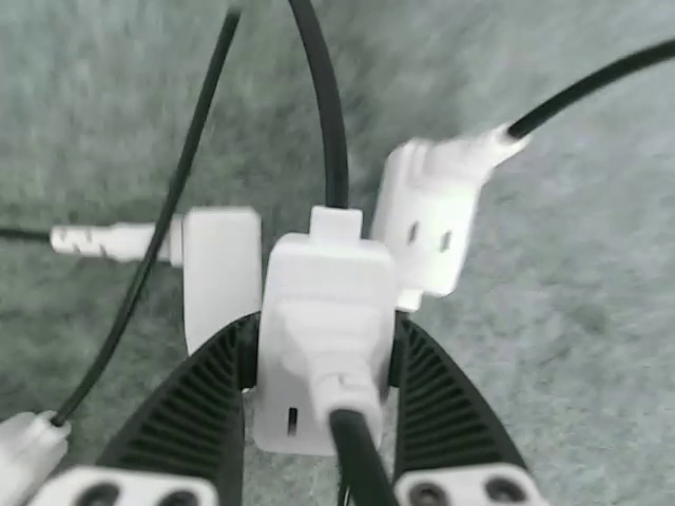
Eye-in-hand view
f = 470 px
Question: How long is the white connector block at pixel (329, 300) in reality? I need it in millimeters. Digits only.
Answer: 60

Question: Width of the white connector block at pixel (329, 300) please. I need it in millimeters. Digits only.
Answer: 32

